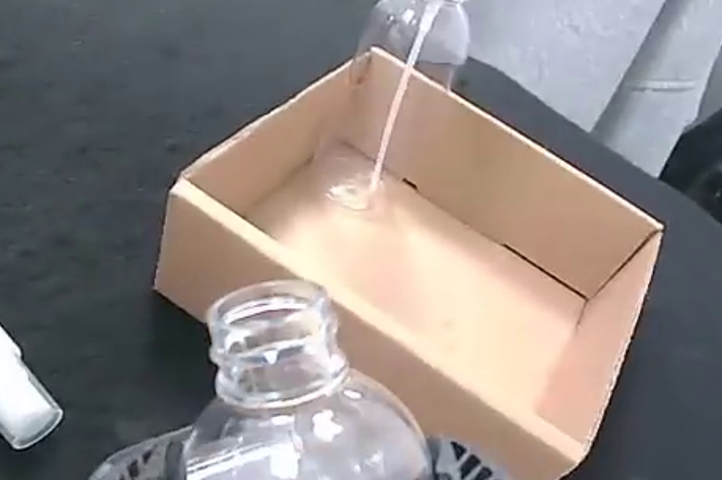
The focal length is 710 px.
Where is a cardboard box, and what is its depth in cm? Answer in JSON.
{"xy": [489, 287], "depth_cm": 31.4}
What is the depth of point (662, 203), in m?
0.390
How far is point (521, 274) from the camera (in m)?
0.324
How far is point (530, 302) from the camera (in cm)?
31.5
